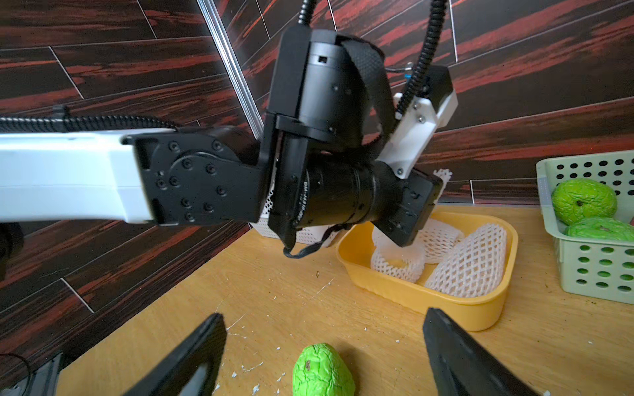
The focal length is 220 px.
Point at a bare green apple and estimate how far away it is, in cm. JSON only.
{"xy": [322, 370], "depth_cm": 23.0}
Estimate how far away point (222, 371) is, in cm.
34.2
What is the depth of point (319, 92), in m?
0.134
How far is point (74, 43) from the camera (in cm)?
54.4
